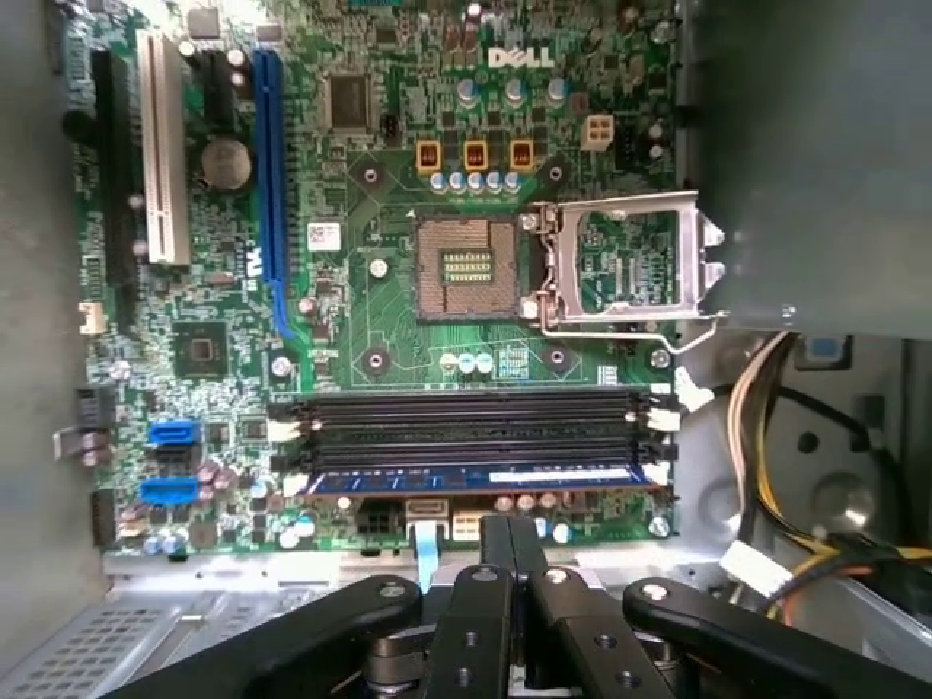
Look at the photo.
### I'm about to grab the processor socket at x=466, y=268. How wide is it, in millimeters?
Something like 40mm.

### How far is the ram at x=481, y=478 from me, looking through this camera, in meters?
I'd say 0.223m.

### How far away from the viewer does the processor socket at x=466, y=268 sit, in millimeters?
The depth is 236mm.

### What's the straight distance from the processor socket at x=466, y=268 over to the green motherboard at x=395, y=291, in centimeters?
Roughly 3.1cm in a straight line.

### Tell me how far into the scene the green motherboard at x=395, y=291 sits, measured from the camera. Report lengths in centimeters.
It's 23.7cm away.

